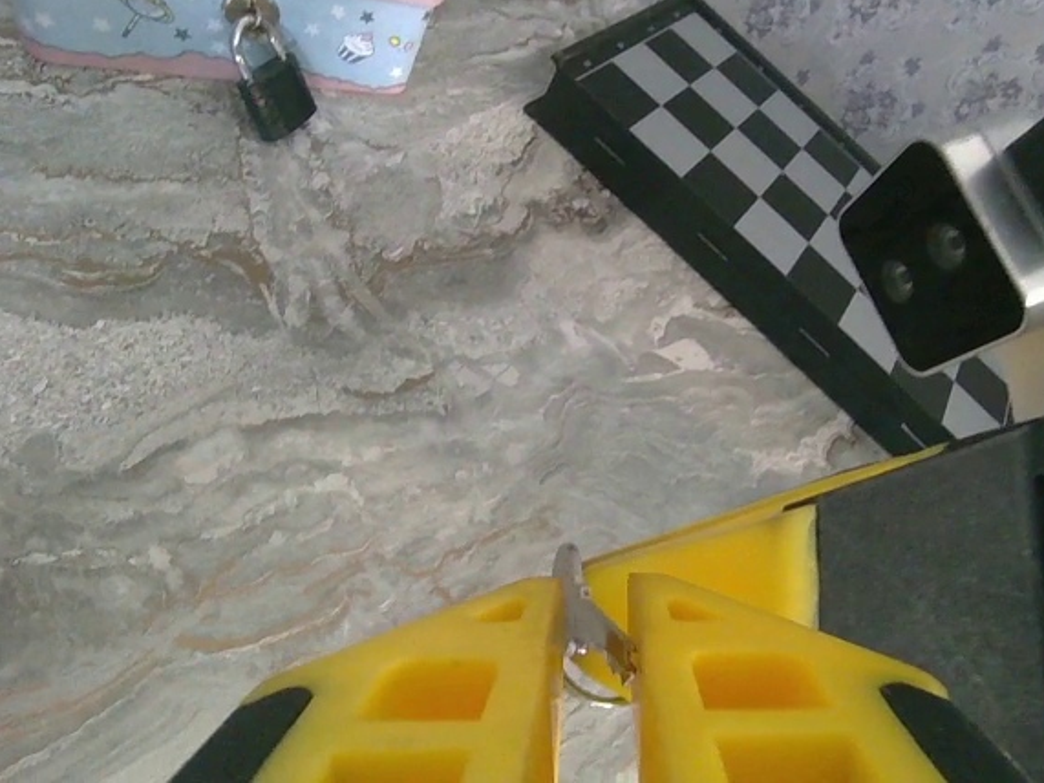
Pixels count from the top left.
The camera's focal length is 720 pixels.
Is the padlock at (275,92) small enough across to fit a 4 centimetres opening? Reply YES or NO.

YES

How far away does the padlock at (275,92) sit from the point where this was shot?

32.3 centimetres, roughly.

